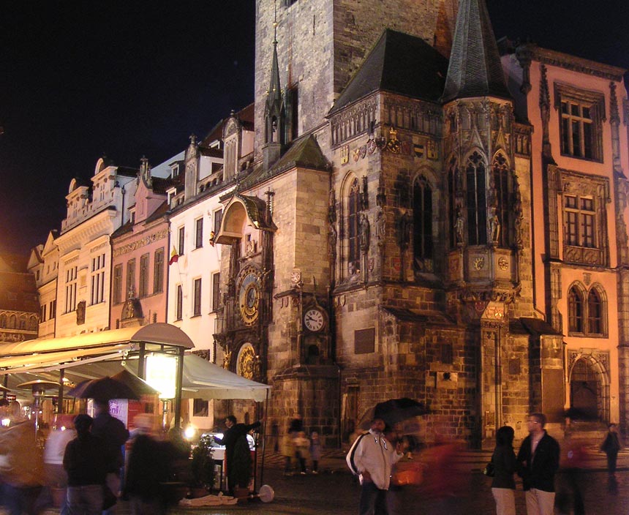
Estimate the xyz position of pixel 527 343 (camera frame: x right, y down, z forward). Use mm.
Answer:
(6884, 2775, 30547)

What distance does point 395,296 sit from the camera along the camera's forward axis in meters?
29.2

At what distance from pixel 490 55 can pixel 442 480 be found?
2239 centimetres

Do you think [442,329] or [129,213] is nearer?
[442,329]

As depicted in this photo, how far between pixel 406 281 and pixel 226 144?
545 inches

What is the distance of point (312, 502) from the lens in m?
17.1

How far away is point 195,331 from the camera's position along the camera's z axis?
4075 centimetres

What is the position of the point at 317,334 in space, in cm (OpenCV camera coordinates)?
(11, 254, 3119)

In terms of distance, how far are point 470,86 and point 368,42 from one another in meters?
5.29

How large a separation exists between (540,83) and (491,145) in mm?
4946

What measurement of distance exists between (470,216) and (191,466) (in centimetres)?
1535

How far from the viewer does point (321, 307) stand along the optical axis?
31.4 m

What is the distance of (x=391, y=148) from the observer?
98.5 feet

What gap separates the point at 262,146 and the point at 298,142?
181 cm

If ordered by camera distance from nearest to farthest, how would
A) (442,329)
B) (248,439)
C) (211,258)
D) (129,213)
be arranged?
(248,439) → (442,329) → (211,258) → (129,213)

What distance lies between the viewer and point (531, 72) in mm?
33000

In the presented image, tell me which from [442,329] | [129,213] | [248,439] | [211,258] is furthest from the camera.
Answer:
[129,213]

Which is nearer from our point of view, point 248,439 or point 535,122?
point 248,439

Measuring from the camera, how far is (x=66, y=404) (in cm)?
4312

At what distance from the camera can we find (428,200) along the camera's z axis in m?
31.0

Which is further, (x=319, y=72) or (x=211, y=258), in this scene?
(x=211, y=258)

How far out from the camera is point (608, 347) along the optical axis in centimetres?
3278

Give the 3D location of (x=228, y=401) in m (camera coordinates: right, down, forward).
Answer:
(-3.24, 5.43, 35.72)
